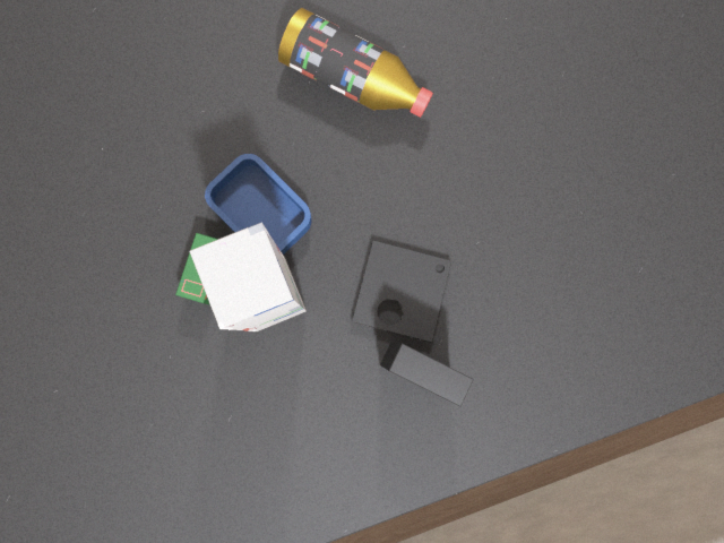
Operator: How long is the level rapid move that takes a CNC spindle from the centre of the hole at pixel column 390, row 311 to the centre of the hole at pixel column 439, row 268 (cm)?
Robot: 7.5
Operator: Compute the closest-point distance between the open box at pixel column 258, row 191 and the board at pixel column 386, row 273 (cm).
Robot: 7.3
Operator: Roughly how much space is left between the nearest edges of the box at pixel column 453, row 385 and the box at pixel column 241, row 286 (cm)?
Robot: 10.1
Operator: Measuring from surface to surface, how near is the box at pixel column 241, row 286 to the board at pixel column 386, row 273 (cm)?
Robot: 5.2
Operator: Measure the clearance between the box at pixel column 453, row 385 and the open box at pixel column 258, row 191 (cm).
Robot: 15.7
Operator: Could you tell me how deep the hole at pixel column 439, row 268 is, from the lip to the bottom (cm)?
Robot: 0.5
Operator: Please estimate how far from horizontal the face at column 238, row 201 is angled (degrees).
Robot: 0
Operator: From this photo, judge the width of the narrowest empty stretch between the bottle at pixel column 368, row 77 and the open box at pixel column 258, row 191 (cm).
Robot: 10.9
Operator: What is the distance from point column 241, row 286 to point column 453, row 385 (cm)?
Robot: 22.8
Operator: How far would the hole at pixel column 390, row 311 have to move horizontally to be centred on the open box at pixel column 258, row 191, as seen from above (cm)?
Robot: 18.7
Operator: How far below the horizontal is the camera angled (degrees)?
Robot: 84
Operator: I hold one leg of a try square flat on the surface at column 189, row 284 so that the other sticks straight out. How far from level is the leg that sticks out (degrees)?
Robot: 90
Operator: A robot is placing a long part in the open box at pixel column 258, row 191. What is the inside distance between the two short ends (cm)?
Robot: 9.6
